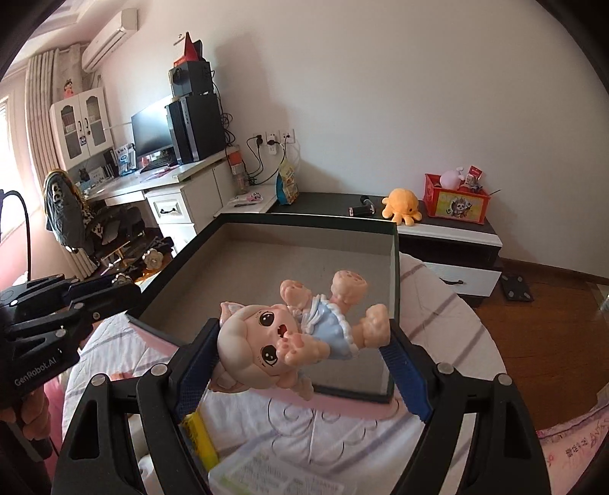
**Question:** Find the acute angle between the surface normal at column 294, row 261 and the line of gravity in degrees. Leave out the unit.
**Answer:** 1

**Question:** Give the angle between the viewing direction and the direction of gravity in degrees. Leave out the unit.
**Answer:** 54

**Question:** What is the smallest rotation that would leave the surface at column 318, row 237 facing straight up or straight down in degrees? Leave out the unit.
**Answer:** 83

